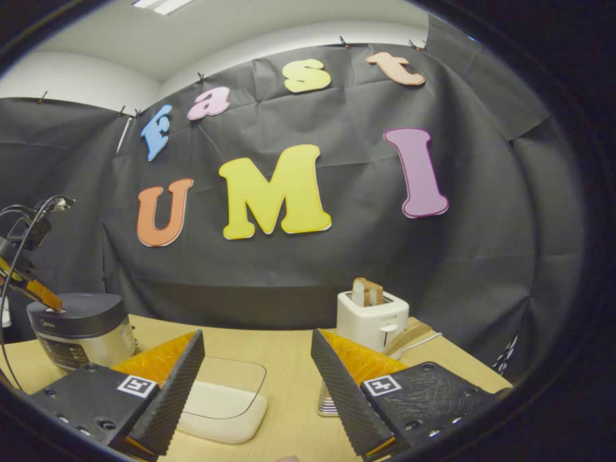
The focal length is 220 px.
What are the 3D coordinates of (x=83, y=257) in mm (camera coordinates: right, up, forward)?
(-967, -126, 560)

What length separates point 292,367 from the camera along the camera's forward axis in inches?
16.78

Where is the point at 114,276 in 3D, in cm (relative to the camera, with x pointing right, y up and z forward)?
(-86.9, -24.0, 68.2)

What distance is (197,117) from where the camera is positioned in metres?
0.801

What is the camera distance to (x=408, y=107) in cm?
65.4

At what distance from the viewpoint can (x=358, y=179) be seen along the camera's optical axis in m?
0.650

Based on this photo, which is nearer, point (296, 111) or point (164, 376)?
point (164, 376)

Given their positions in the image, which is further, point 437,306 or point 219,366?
point 437,306

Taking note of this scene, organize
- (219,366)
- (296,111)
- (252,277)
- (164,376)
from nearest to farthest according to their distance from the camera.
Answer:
1. (164,376)
2. (219,366)
3. (252,277)
4. (296,111)

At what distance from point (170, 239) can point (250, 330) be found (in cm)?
48.4

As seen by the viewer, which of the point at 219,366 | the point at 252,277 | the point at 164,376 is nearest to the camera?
the point at 164,376

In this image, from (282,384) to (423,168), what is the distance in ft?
2.482

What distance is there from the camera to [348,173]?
0.659 m

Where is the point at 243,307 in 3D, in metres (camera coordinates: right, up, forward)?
(-0.204, -0.288, 0.656)

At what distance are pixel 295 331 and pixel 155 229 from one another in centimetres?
68.3

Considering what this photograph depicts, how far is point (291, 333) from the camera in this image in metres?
0.636

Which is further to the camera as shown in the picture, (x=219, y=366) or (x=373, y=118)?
(x=373, y=118)

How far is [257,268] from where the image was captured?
0.660m

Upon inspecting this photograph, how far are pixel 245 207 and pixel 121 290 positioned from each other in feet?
2.458

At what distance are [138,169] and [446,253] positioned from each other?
1.332 meters

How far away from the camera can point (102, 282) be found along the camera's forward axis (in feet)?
2.106

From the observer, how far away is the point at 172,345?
0.321 ft

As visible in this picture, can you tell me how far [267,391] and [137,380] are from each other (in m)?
0.396
